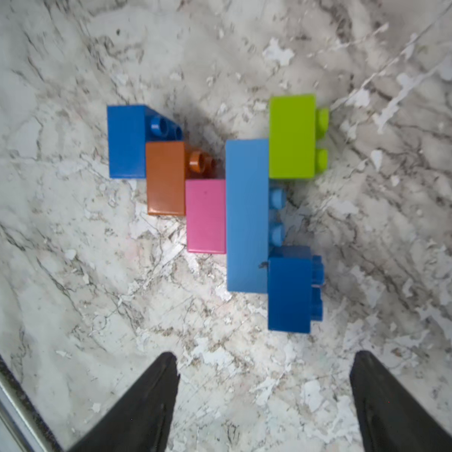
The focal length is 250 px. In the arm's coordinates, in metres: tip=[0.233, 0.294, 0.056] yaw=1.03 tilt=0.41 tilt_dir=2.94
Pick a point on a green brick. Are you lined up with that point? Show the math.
Green brick: pixel (291, 136)
Spot straight below the gripper: (272, 312)
Gap right in the image ~ 0.011 m
Gap up in the image ~ 0.083 m
Image right, in the arm's axes = (cos(yaw), sin(yaw)) = (cos(1.03), sin(1.03)) = (0.515, 0.857)
Image up, in the arm's axes = (-sin(yaw), cos(yaw)) = (-0.857, 0.515)
Move = gap right * image right + gap up * image up = 0.011 * (0.515, 0.857) + 0.083 * (-0.857, 0.515) = (-0.065, 0.052) m
New position = tip + move = (0.233, 0.294) + (-0.065, 0.052) = (0.168, 0.346) m
Length of the move = sqrt((-0.065)**2 + 0.052**2) = 0.083 m
Lined up (within 0.02 m)? 0.083 >= 0.02, so no
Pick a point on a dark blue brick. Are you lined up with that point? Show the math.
Dark blue brick: pixel (288, 293)
Spot straight below the gripper: (272, 312)
Gap right in the image ~ 0.010 m
Gap up in the image ~ 0.022 m
Image right, in the arm's axes = (cos(yaw), sin(yaw)) = (cos(1.03), sin(1.03)) = (0.515, 0.857)
Image up, in the arm's axes = (-sin(yaw), cos(yaw)) = (-0.857, 0.515)
Move = gap right * image right + gap up * image up = 0.010 * (0.515, 0.857) + 0.022 * (-0.857, 0.515) = (-0.014, 0.020) m
New position = tip + move = (0.233, 0.294) + (-0.014, 0.020) = (0.219, 0.314) m
Length of the move = sqrt((-0.014)**2 + 0.020**2) = 0.024 m
Lined up (within 0.02 m)? 0.024 >= 0.02, so no
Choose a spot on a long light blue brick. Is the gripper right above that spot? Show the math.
Long light blue brick: pixel (246, 250)
Spot straight below the gripper: (272, 312)
Gap right in the image ~ -0.008 m
Gap up in the image ~ 0.039 m
Image right, in the arm's axes = (cos(yaw), sin(yaw)) = (cos(1.03), sin(1.03)) = (0.515, 0.857)
Image up, in the arm's axes = (-sin(yaw), cos(yaw)) = (-0.857, 0.515)
Move = gap right * image right + gap up * image up = -0.008 * (0.515, 0.857) + 0.039 * (-0.857, 0.515) = (-0.038, 0.013) m
New position = tip + move = (0.233, 0.294) + (-0.038, 0.013) = (0.195, 0.307) m
Length of the move = sqrt((-0.038)**2 + 0.013**2) = 0.040 m
Lined up (within 0.02 m)? 0.040 >= 0.02, so no
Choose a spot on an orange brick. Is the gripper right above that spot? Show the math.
Orange brick: pixel (165, 178)
Spot straight below the gripper: (272, 312)
Gap right in the image ~ -0.046 m
Gap up in the image ~ 0.068 m
Image right, in the arm's axes = (cos(yaw), sin(yaw)) = (cos(1.03), sin(1.03)) = (0.515, 0.857)
Image up, in the arm's axes = (-sin(yaw), cos(yaw)) = (-0.857, 0.515)
Move = gap right * image right + gap up * image up = -0.046 * (0.515, 0.857) + 0.068 * (-0.857, 0.515) = (-0.082, -0.004) m
New position = tip + move = (0.233, 0.294) + (-0.082, -0.004) = (0.151, 0.290) m
Length of the move = sqrt((-0.082)**2 + (-0.004)**2) = 0.082 m
Lined up (within 0.02 m)? 0.082 >= 0.02, so no
